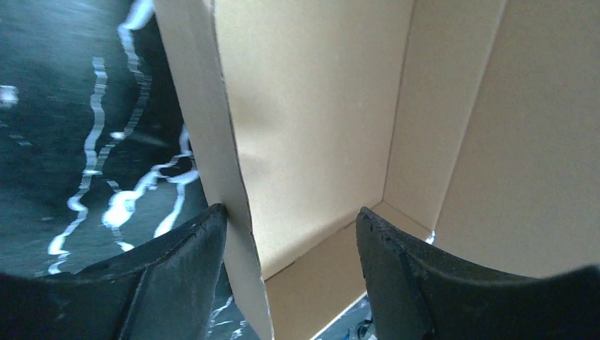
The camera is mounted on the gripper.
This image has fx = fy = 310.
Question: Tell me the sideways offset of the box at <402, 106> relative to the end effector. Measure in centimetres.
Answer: right 9.0

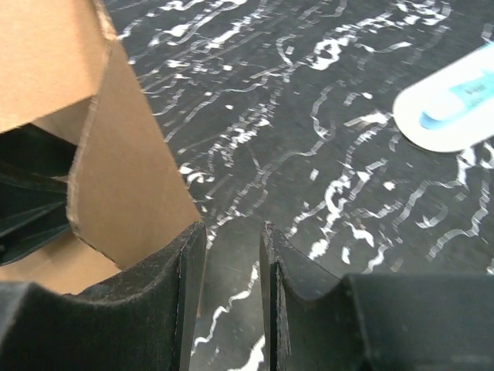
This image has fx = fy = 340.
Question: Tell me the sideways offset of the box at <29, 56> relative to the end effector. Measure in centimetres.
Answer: left 7.4

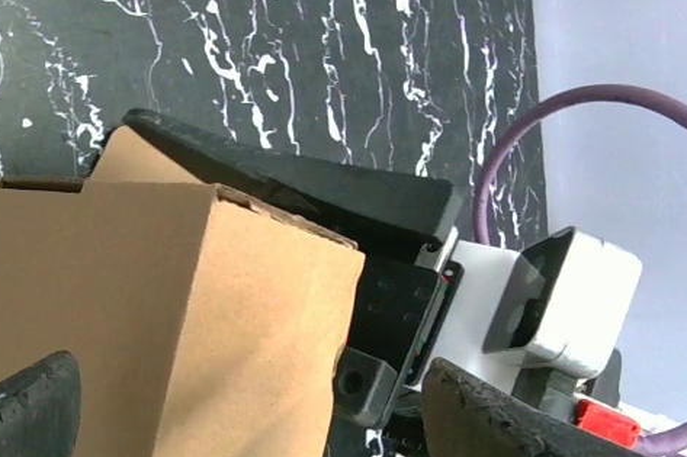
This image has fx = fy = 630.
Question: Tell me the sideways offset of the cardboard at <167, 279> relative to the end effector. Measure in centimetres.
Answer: left 2.0

